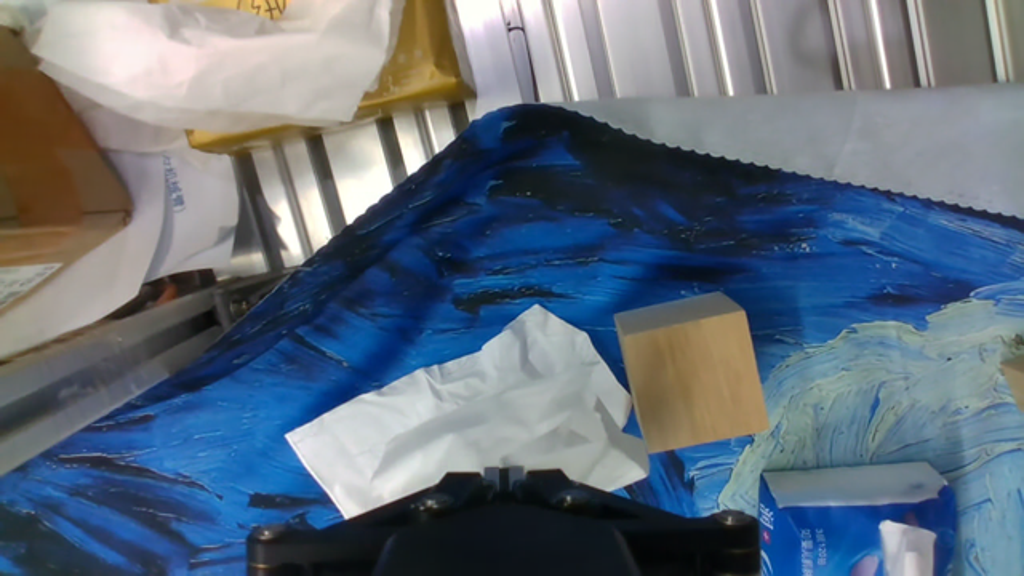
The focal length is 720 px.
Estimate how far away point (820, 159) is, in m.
0.367
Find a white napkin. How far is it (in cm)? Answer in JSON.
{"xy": [479, 412], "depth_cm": 39.6}
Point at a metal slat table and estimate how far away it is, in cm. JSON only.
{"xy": [722, 47], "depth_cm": 37.9}
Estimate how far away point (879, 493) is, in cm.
37.4
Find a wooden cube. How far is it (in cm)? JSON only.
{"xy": [688, 376], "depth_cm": 34.4}
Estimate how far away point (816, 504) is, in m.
0.371
